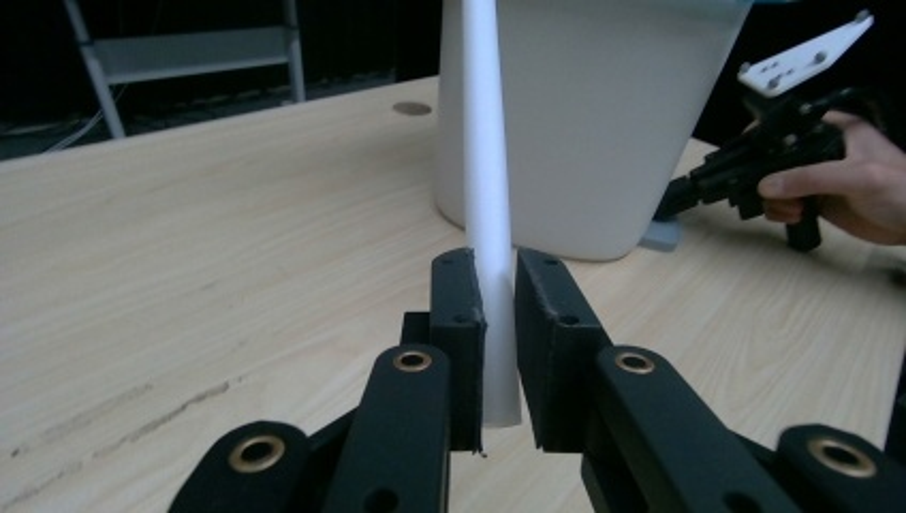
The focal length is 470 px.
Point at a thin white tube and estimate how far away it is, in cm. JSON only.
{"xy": [481, 92], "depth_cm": 13.6}
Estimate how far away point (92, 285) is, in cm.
29.3
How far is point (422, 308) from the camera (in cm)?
30.6
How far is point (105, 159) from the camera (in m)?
0.417
